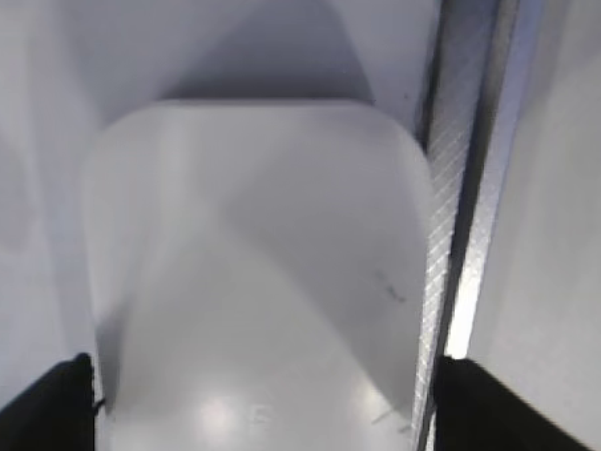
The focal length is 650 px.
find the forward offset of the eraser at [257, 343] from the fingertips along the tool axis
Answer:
0.7 cm along the approach axis.
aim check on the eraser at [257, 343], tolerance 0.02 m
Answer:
yes
